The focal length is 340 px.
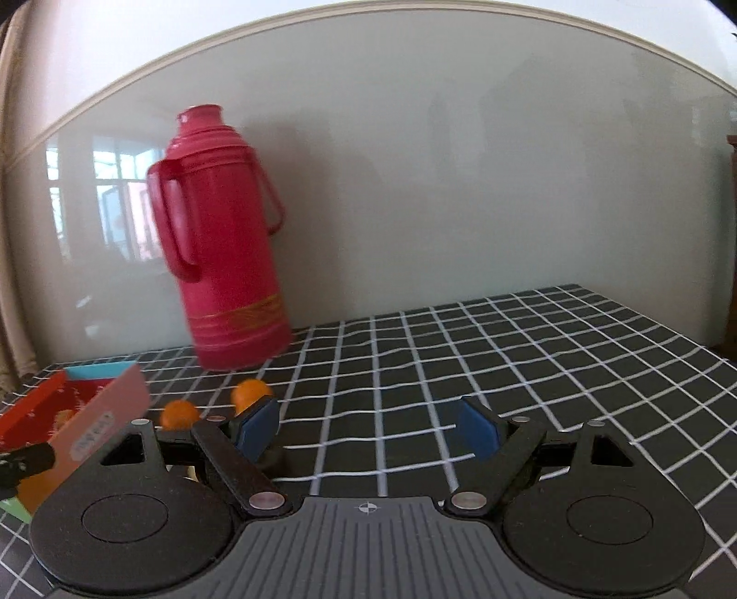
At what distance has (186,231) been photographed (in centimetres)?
35.5

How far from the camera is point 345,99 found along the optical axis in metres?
0.455

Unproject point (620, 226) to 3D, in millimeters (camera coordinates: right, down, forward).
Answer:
(482, -172, 506)

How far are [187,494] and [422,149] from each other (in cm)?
52.9

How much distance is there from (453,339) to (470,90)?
1.312 ft

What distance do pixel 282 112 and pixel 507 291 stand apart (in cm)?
46.7

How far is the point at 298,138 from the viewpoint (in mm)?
471

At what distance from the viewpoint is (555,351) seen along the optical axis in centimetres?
32.8

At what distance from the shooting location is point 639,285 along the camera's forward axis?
1.745 feet

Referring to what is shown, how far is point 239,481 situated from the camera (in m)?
0.063

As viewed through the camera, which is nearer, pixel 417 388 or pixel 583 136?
pixel 417 388

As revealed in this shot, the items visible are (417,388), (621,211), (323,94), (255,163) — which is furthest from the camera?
(621,211)

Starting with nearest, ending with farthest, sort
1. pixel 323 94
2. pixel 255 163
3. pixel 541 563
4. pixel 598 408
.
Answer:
1. pixel 541 563
2. pixel 598 408
3. pixel 255 163
4. pixel 323 94

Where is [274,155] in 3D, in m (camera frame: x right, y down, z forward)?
(-0.142, -0.249, 0.478)

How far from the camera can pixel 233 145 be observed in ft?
1.185

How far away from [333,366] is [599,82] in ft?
2.315

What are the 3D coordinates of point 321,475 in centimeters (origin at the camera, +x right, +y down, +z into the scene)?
(-3.1, 11.0, 22.2)

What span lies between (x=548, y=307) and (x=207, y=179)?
480 mm

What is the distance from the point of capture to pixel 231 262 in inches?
15.32

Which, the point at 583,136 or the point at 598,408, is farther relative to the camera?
the point at 583,136

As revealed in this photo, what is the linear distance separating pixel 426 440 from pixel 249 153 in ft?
1.251

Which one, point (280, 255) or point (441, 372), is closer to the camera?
point (441, 372)

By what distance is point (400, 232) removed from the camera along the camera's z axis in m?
0.514
